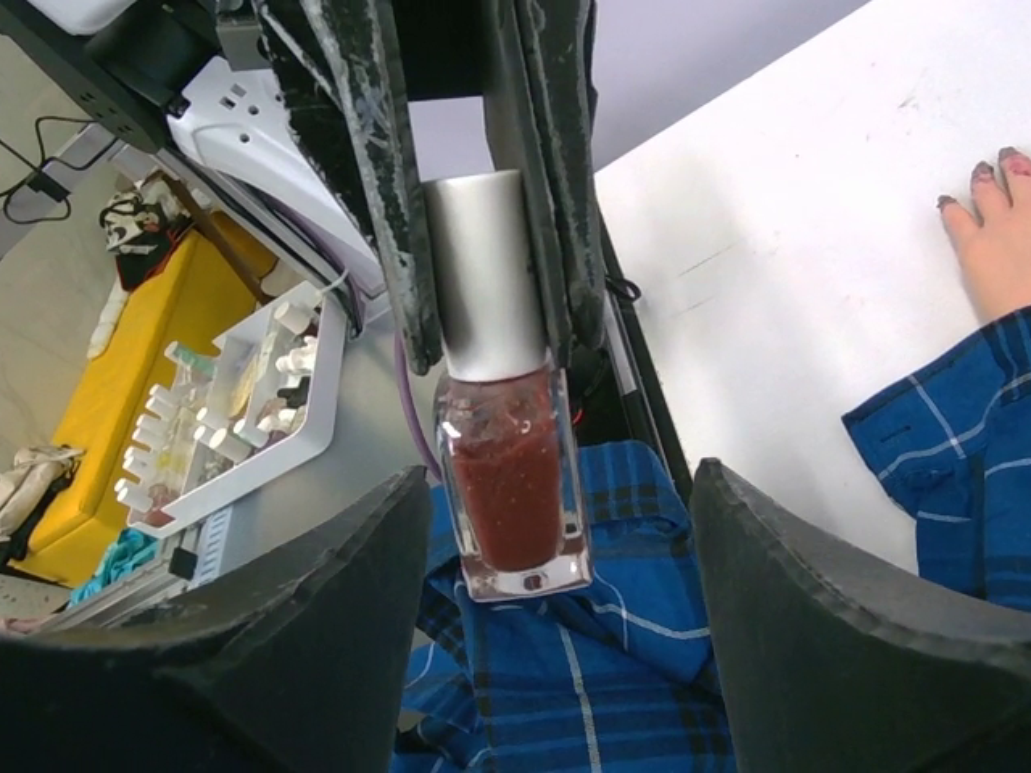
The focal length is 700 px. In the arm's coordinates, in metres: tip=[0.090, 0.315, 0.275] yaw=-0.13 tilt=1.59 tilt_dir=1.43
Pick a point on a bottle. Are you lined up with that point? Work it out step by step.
Bottle: at (505, 425)
Going straight down, the gripper lands at: (863, 744)
Gap right in the picture ≈ 0.016 m (measured parallel to the ground, though from here the point appears left of the landing spot)
Gap up in the picture ≈ -0.020 m (measured parallel to the ground, though from here the point appears above the landing spot)
Picture right, in the arm's axes = (cos(yaw), sin(yaw)) = (cos(-0.13), sin(-0.13)) = (0.992, -0.130)
Picture up, in the arm's axes = (-sin(yaw), cos(yaw)) = (0.130, 0.992)
Move = gap right · picture right + gap up · picture up = 0.016 · (0.992, -0.130) + (-0.020) · (0.130, 0.992) = (0.013, -0.022) m
Goal = tip + move = (0.090, 0.315) + (0.013, -0.022) = (0.103, 0.293) m
Distance to move = √(0.013² + (-0.022)²) = 0.026 m
Lined up (within 0.02 m)? 0.026 ≥ 0.02, so no
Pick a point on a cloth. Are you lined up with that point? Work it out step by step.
Cloth: at (561, 683)
Going straight down, the gripper lands at: (863, 744)
Gap right in the picture ≈ -0.087 m
Gap up in the picture ≈ 0.009 m
Picture right, in the arm's axes = (cos(yaw), sin(yaw)) = (cos(-0.13), sin(-0.13)) = (0.992, -0.130)
Picture up, in the arm's axes = (-sin(yaw), cos(yaw)) = (0.130, 0.992)
Move = gap right · picture right + gap up · picture up = -0.087 · (0.992, -0.130) + 0.009 · (0.130, 0.992) = (-0.085, 0.020) m
Goal = tip + move = (0.090, 0.315) + (-0.085, 0.020) = (0.005, 0.335) m
Distance to move = √((-0.085)² + 0.020²) = 0.087 m
Lined up (within 0.02 m)? 0.087 ≥ 0.02, so no
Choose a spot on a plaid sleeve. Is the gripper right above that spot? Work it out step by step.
Plaid sleeve: at (1017, 443)
Going straight down, the gripper lands at: (863, 744)
Gap right in the picture ≈ 0.107 m
Gap up in the picture ≈ 0.101 m
Picture right, in the arm's axes = (cos(yaw), sin(yaw)) = (cos(-0.13), sin(-0.13)) = (0.992, -0.130)
Picture up, in the arm's axes = (-sin(yaw), cos(yaw)) = (0.130, 0.992)
Move = gap right · picture right + gap up · picture up = 0.107 · (0.992, -0.130) + 0.101 · (0.130, 0.992) = (0.119, 0.086) m
Goal = tip + move = (0.090, 0.315) + (0.119, 0.086) = (0.209, 0.401) m
Distance to move = √(0.119² + 0.086²) = 0.147 m
Lined up (within 0.02 m)? 0.147 ≥ 0.02, so no
